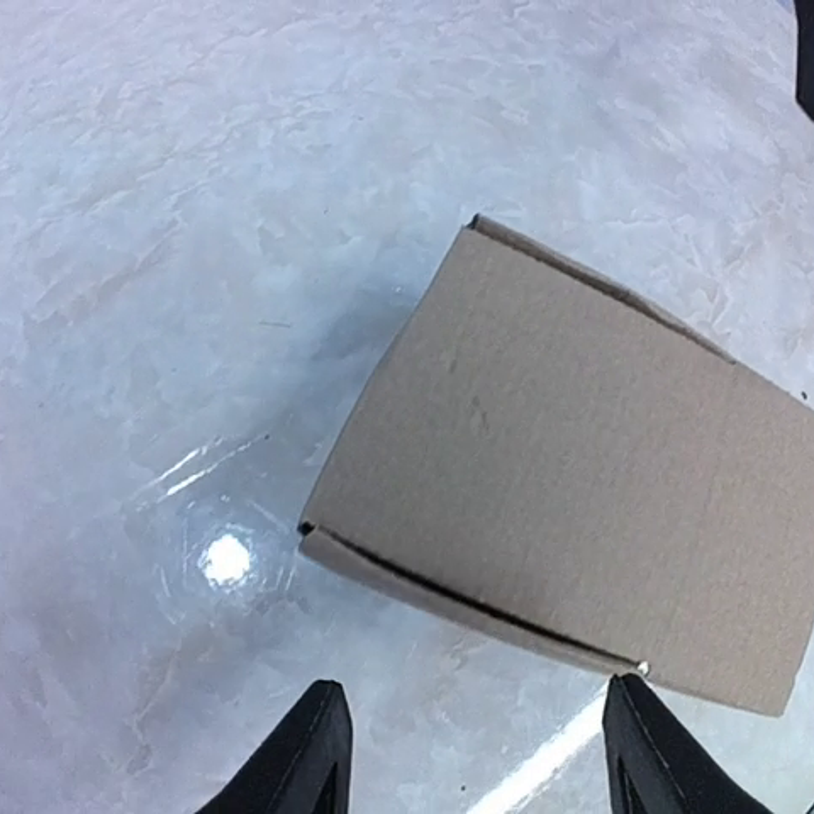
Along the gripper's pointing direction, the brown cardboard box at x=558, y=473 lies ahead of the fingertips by 8 centimetres.
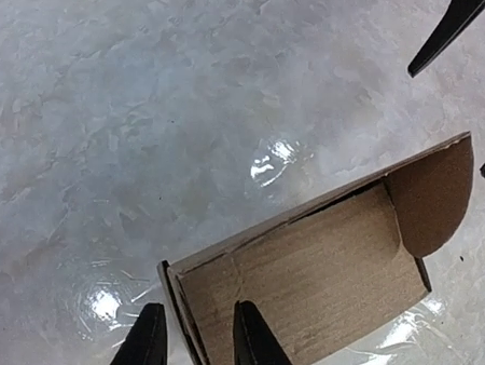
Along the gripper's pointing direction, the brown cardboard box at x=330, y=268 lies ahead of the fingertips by 4 centimetres.
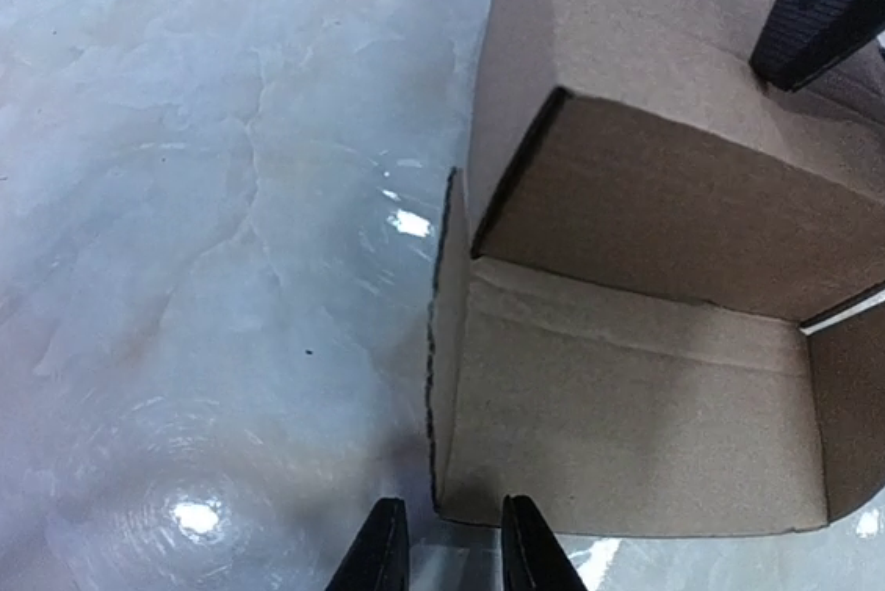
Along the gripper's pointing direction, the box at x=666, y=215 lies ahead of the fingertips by 3 centimetres.
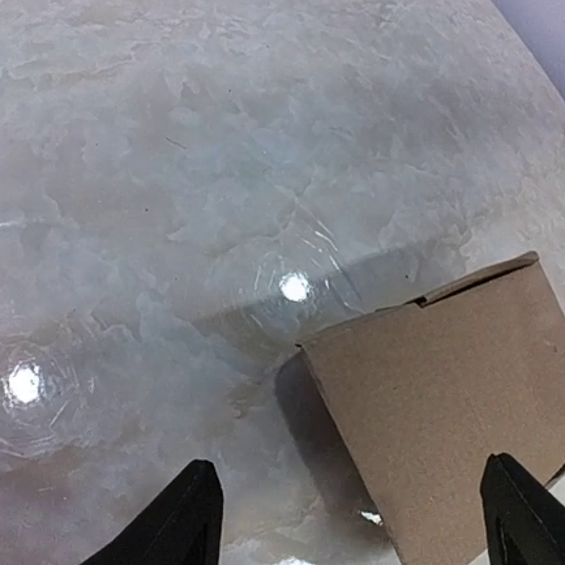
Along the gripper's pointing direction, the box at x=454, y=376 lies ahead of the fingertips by 8 centimetres.
